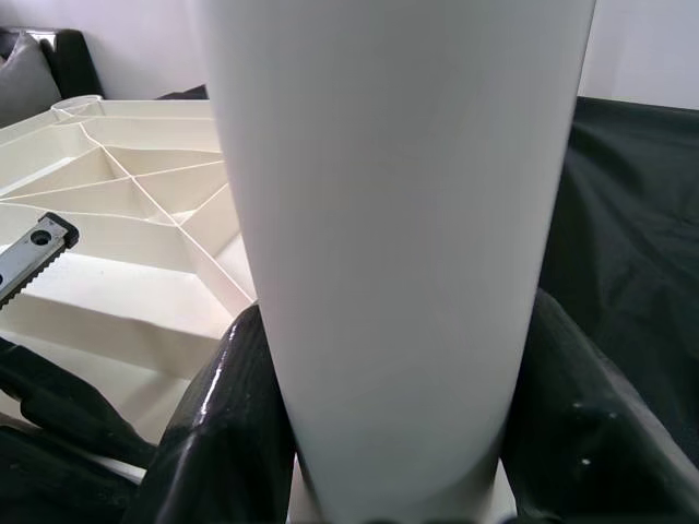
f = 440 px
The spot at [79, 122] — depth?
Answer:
about 473 mm
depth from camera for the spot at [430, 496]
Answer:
about 63 mm
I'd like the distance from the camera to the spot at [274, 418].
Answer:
about 63 mm
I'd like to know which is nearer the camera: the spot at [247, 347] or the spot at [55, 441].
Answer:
the spot at [247, 347]
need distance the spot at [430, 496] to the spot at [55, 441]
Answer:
about 144 mm
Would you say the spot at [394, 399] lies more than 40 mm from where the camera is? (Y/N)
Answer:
Y
